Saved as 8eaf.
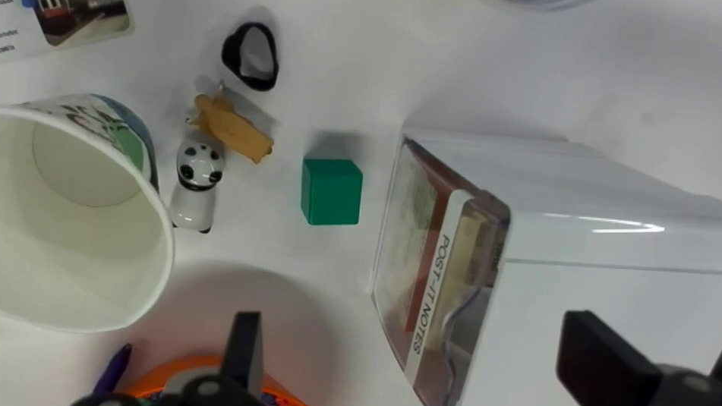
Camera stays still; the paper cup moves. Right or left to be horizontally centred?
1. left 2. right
2
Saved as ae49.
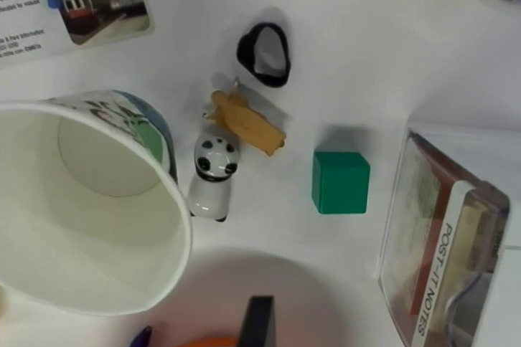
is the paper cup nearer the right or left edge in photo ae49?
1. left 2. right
1
